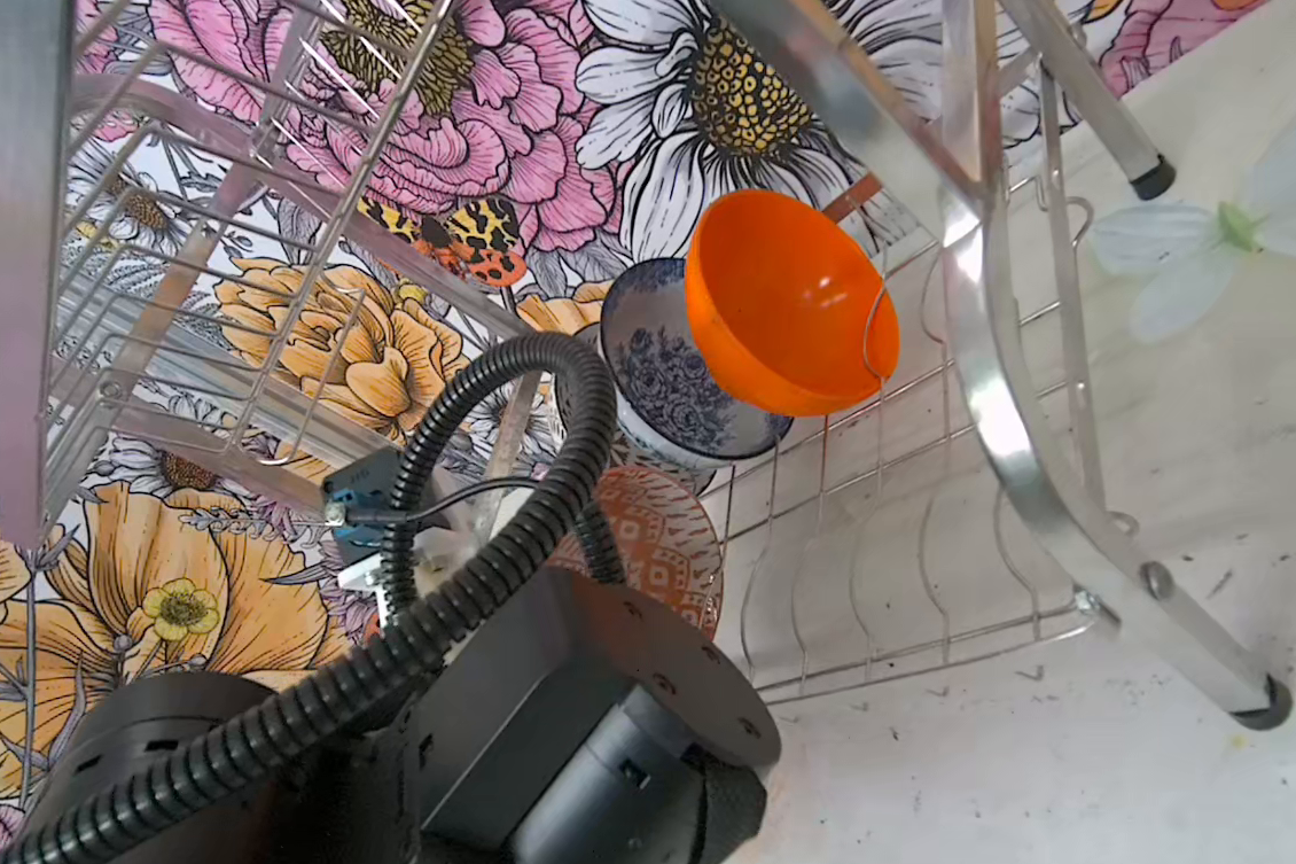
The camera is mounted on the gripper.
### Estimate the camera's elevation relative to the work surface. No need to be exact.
11 inches.

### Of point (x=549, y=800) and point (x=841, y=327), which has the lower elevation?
Point (x=841, y=327).

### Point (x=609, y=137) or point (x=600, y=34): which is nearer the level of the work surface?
Point (x=609, y=137).

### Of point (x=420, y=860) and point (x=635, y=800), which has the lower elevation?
Point (x=635, y=800).

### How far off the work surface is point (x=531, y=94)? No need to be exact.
8 inches.

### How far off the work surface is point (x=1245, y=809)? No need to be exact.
0 inches.

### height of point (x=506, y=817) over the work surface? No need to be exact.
8 inches.

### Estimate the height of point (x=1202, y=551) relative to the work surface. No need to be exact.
0 inches.

